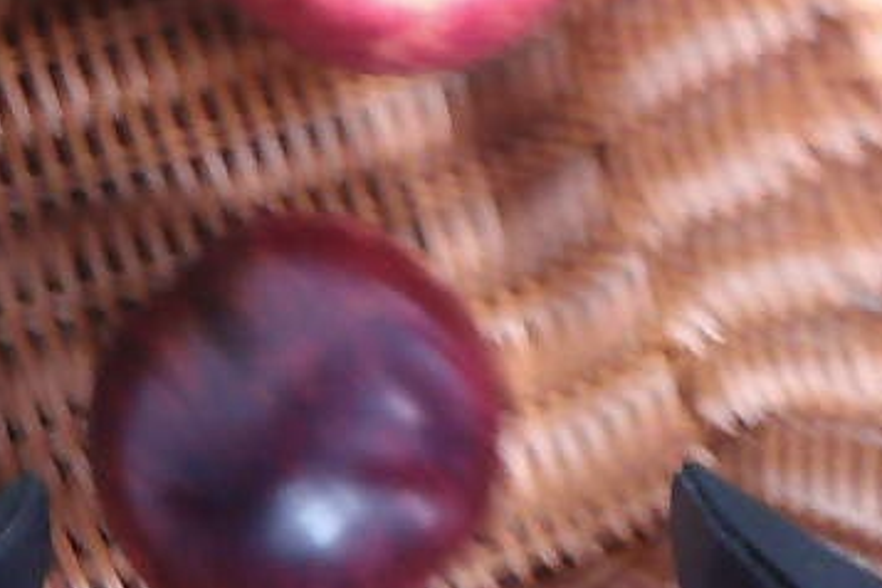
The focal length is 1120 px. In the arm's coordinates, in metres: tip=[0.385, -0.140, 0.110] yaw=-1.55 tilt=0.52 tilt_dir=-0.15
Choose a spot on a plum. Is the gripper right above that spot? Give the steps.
Plum: at (300, 426)
Where the gripper would land: (362, 494)
Gap right in the image ≈ -0.008 m
Gap up in the image ≈ 0.008 m
Image right, in the arm's axes = (cos(yaw), sin(yaw)) = (cos(-1.55), sin(-1.55)) = (0.021, -1.000)
Image up, in the arm's axes = (-sin(yaw), cos(yaw)) = (1.000, 0.021)
Move = gap right · image right + gap up · image up = -0.008 · (0.021, -1.000) + 0.008 · (1.000, 0.021) = (0.008, 0.008) m
Target = tip + move = (0.385, -0.140) + (0.008, 0.008) = (0.393, -0.132) m
Distance to move = √(0.008² + 0.008²) = 0.011 m
Lined up (within 0.02 m)? 0.011 < 0.02, so yes
